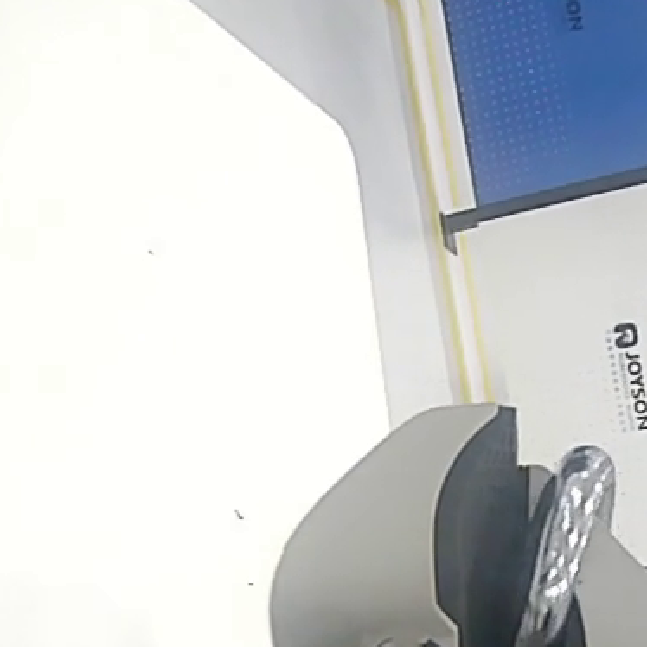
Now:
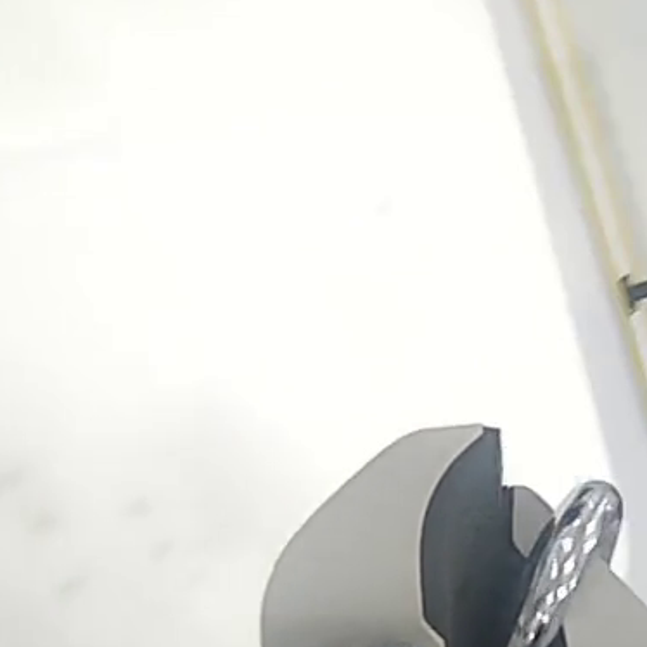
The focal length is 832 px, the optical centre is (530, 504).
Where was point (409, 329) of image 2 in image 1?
[227, 625]
